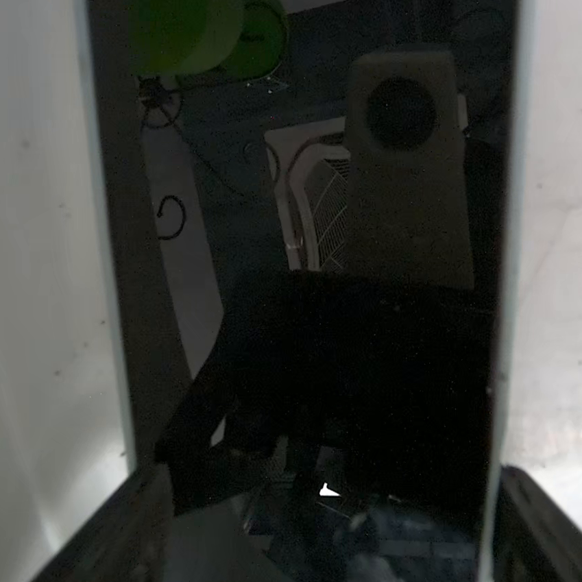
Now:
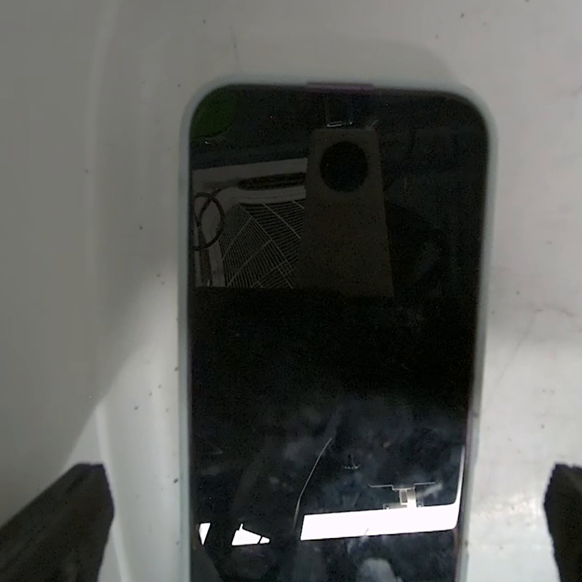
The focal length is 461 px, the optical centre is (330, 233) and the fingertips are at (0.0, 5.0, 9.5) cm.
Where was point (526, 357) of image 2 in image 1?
[555, 274]
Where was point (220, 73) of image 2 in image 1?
out of view
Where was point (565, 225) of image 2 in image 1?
out of view
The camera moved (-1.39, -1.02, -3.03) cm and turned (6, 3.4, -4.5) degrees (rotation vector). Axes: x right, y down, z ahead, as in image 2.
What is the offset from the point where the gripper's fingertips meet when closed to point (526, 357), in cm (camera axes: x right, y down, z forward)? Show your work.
Match in image 1: (555, 274)
Lens distortion: small, but non-square pixels can throw off triangulation
Depth by eye ≈ 11.7 cm
Right of the camera ≈ 5.0 cm
Down from the camera ≈ 2.9 cm
From the fingertips = (right, down, depth) - fingertips = (5.0, 2.9, 11.7) - (0.0, 5.0, 9.5) = (5.0, -2.1, 2.2) cm
If I closed now, would that point be between the fingertips? no
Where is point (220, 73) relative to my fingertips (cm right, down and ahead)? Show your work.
Match in image 1: out of view, so can't triangulate
Depth by eye ≈ 11.1 cm
Right of the camera ≈ -2.6 cm
Down from the camera ≈ -3.6 cm
From the fingertips = (right, down, depth) - fingertips = (-2.6, -3.6, 11.1) - (0.0, 5.0, 9.5) = (-2.6, -8.6, 1.6) cm
If I closed now, would that point be between the fingertips? no
